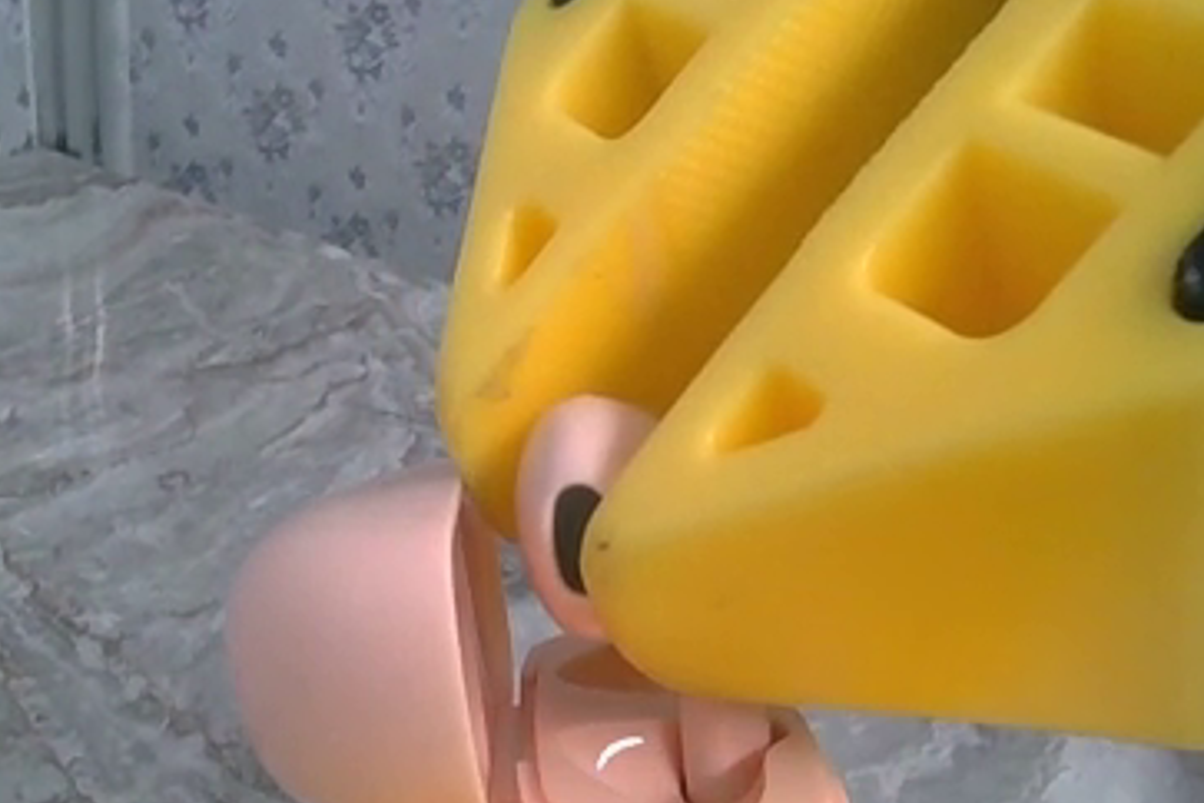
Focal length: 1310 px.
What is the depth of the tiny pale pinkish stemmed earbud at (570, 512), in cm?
7.9
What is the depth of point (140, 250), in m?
0.68
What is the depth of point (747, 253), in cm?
9.0
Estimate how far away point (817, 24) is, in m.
0.09
